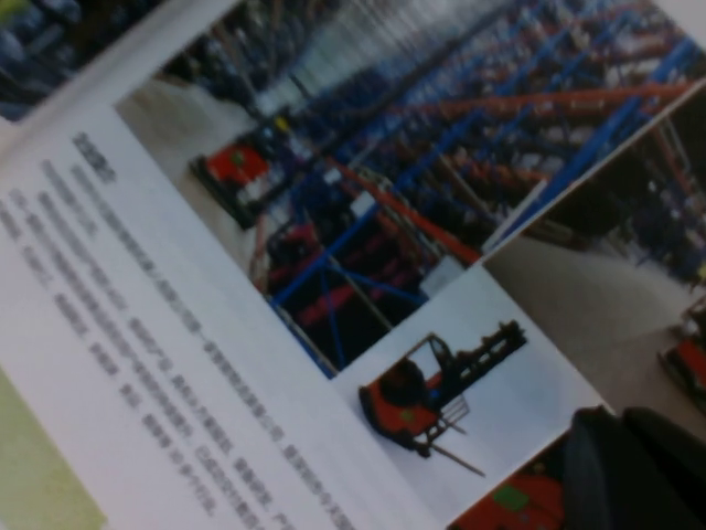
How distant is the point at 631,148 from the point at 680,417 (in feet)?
0.187

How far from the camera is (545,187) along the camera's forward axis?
0.147 meters

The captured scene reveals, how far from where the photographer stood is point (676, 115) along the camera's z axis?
14.5cm

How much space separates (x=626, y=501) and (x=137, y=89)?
0.141m

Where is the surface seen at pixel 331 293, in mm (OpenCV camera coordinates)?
(-4, 3, 150)

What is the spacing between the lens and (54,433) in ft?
0.511

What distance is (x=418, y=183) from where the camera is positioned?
0.496 feet

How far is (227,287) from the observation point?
6.07 inches

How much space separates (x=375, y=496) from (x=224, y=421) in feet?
0.122

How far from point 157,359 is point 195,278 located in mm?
20

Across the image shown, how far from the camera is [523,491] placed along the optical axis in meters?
0.137

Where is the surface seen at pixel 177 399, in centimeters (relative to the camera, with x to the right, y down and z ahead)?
(-3.9, 2.7, 15.2)

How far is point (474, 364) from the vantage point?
143mm

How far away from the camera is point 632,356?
0.138m

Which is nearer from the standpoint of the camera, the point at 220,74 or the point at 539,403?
the point at 539,403

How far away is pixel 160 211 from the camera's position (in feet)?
0.525

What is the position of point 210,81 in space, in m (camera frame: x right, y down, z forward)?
(-0.034, -0.048, 0.163)

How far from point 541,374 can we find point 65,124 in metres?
0.129

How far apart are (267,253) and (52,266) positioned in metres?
0.053
